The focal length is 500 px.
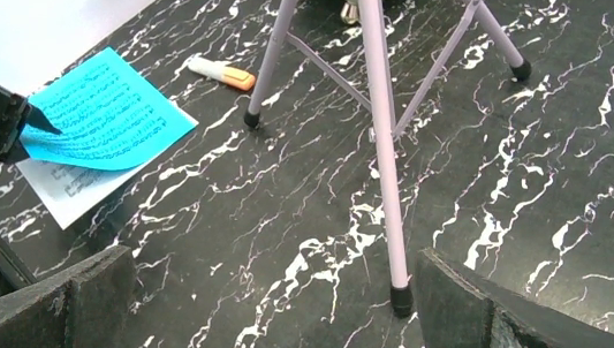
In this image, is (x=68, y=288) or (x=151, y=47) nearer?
(x=68, y=288)

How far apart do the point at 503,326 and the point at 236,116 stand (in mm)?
575

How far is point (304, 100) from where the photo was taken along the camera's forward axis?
2.062 feet

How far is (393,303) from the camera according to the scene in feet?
1.39

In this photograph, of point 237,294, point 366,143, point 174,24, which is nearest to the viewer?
point 237,294

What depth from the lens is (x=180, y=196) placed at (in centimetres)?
57.2

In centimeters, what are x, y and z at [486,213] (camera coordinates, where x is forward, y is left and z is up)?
(47.0, -16.8, -3.8)

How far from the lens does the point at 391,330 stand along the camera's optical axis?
16.47 inches

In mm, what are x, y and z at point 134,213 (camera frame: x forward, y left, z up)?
(571, 200, -46)

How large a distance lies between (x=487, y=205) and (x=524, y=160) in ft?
0.22

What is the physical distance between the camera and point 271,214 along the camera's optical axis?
526mm

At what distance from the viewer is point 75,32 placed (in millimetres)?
830

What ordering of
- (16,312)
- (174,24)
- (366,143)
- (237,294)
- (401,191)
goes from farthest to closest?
(174,24)
(366,143)
(401,191)
(237,294)
(16,312)

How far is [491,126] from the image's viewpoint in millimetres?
537

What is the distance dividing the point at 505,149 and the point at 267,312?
0.29m

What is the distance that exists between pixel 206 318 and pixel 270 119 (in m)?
0.26

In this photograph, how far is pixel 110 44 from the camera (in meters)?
0.83

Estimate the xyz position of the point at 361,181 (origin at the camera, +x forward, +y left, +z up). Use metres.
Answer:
(0.528, -0.057, -0.008)

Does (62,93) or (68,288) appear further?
(62,93)

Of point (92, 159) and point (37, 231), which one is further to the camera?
point (92, 159)

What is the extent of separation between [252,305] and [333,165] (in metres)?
0.18

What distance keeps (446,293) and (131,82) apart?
2.322 ft

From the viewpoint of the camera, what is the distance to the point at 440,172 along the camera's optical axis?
1.683ft
